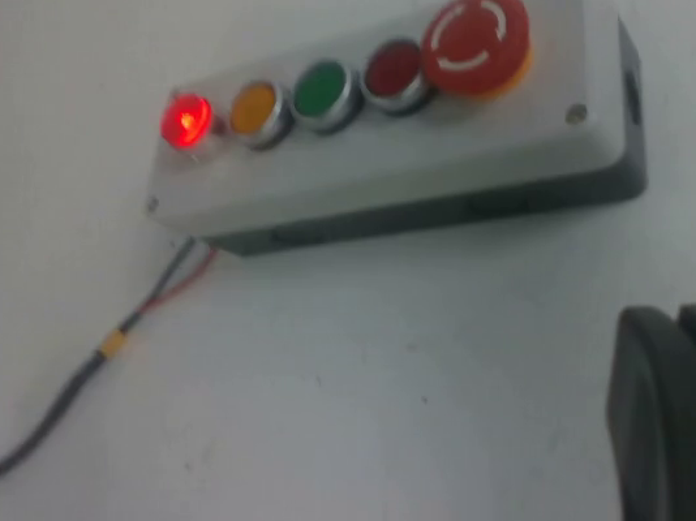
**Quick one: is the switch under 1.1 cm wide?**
No

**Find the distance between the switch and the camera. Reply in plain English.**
The depth is 33.3 cm.

